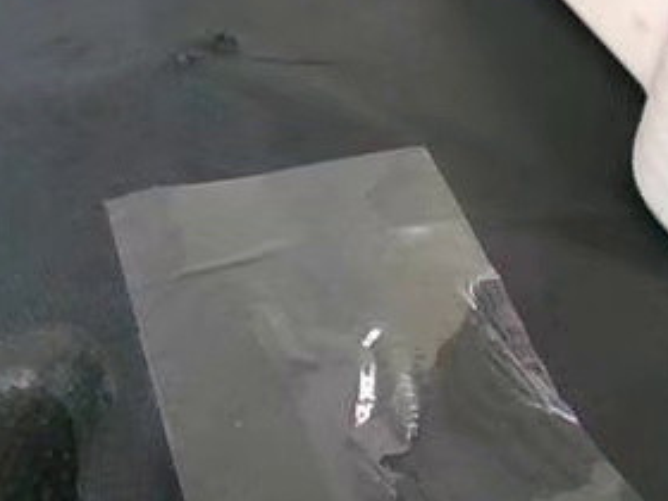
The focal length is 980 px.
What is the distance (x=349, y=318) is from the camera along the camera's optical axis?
16.1cm

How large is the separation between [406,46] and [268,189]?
0.186ft

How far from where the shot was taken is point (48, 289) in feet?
0.548

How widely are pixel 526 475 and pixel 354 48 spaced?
0.115 m

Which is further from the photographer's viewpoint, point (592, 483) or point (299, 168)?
point (299, 168)

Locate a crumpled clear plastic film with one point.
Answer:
[363,428]

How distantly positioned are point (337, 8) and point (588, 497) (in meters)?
0.137

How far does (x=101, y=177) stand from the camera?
0.187m

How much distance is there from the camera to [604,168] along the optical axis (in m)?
0.196

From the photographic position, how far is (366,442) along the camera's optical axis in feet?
0.464

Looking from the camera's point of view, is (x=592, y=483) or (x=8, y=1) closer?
(x=592, y=483)

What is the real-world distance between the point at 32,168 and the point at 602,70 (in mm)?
125

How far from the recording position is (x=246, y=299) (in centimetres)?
16.5

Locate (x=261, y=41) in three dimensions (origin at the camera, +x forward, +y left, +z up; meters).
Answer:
(0.220, 0.016, 0.047)

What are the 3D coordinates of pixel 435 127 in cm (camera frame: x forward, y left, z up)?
(20.2, -2.1, 2.6)

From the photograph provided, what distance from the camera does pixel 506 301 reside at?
16.5cm

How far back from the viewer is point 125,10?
22.4cm
